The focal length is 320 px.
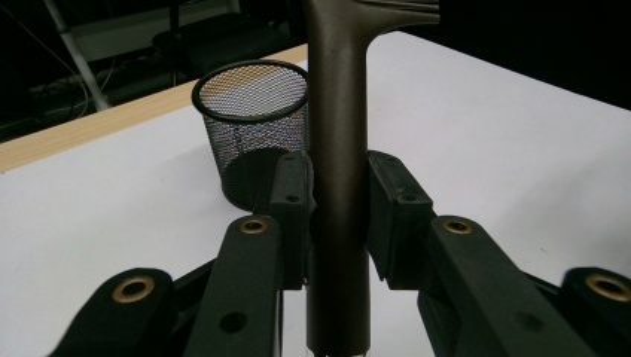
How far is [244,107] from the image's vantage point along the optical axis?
0.283 metres

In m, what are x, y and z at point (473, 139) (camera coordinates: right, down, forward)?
(0.174, -0.044, 0.354)

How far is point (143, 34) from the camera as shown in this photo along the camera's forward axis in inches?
56.95

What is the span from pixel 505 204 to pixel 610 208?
0.092 metres

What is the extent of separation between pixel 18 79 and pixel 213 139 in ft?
4.769

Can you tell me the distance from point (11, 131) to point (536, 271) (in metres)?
1.920

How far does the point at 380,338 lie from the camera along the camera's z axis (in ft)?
0.673

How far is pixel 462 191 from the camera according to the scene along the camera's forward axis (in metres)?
0.298

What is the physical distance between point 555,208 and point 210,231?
11.78 inches

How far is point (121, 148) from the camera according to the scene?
0.346 metres

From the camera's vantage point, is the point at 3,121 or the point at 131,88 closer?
the point at 3,121

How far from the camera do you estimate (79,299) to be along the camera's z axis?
0.223 metres

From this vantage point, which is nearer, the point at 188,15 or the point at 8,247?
the point at 8,247

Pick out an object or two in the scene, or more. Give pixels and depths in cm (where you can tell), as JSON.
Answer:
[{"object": "mesh cup", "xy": [253, 127]}, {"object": "handle", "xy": [338, 89], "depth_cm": 8.5}]

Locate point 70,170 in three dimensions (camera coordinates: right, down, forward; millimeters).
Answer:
(-244, -8, 319)

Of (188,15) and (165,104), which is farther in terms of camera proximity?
(188,15)

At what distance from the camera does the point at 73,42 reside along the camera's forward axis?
4.273 feet

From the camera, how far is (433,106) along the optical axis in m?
0.402
